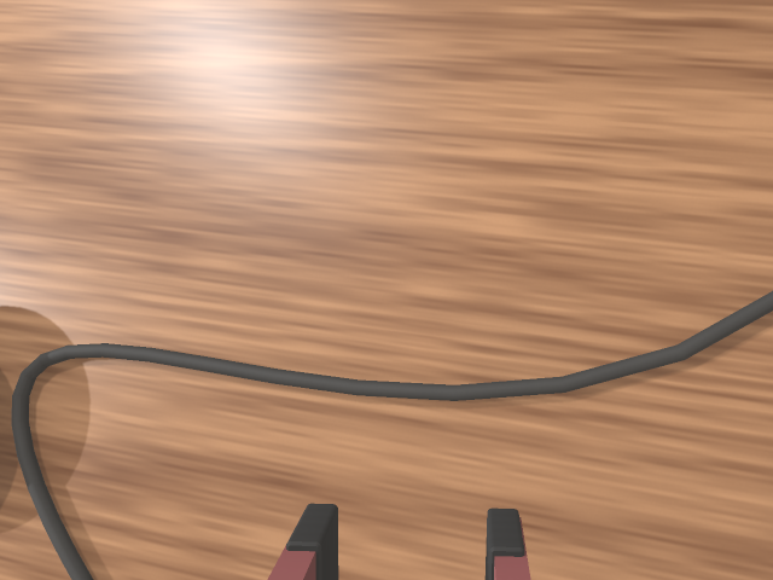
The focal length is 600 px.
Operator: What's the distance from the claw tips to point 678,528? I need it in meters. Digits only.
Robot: 0.102
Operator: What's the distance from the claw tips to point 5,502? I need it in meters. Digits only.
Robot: 0.195
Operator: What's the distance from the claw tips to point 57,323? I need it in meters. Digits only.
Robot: 0.190
